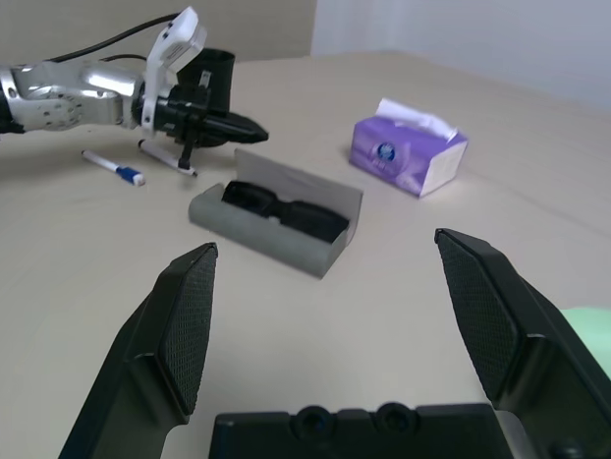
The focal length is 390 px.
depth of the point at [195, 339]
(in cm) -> That's 10.4 centimetres.
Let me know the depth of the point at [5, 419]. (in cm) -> About 22.8 centimetres.
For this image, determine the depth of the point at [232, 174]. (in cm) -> 49.6 centimetres or so.
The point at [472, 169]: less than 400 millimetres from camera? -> No
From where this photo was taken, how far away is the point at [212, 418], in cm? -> 24.2 centimetres, roughly.
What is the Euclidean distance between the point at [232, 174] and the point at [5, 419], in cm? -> Roughly 33.8 centimetres in a straight line.
